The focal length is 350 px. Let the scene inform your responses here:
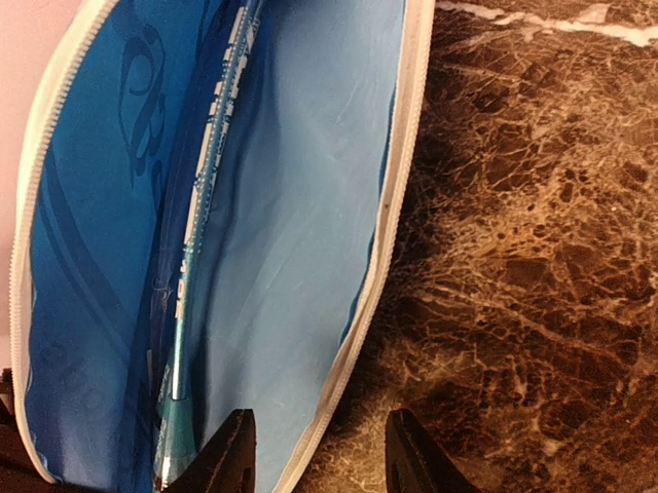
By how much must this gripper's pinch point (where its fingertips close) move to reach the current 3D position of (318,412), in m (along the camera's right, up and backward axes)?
(-0.001, -0.013, -0.035)

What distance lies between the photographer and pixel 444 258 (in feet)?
0.353

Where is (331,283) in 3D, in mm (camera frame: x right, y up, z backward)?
(5, -14, -133)

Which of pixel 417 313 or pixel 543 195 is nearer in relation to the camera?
pixel 543 195

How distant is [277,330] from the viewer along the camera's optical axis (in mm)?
144

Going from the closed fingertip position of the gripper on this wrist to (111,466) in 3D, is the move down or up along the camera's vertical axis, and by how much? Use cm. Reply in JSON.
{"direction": "down", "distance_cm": 6.2}

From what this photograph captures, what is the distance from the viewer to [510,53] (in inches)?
3.79

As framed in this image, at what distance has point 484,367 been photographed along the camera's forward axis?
0.093 metres

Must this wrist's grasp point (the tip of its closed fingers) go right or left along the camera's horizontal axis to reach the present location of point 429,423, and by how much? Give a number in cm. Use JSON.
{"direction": "right", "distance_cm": 3.5}

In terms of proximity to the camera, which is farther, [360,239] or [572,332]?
[360,239]

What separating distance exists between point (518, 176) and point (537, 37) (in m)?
0.052

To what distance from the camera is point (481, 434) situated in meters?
0.090

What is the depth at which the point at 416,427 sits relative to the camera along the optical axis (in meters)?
0.080

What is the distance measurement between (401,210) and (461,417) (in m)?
0.072

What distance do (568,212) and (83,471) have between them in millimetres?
231

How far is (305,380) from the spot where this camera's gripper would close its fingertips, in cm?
4.0

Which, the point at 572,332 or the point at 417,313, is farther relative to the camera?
the point at 417,313

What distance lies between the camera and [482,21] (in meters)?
0.103

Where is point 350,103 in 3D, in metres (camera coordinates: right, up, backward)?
(0.012, 0.059, -0.135)

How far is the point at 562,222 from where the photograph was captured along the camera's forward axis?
8.3 cm

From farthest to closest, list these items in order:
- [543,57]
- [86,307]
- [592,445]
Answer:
[86,307] > [543,57] > [592,445]

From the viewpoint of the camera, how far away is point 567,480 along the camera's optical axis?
0.068 meters

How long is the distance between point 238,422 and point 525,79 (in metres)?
0.135

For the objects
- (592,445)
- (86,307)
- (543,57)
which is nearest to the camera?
(592,445)

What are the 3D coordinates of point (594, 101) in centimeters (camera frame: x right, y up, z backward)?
(8.3, 4.4, -7.7)

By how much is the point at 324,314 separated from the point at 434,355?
0.150 feet
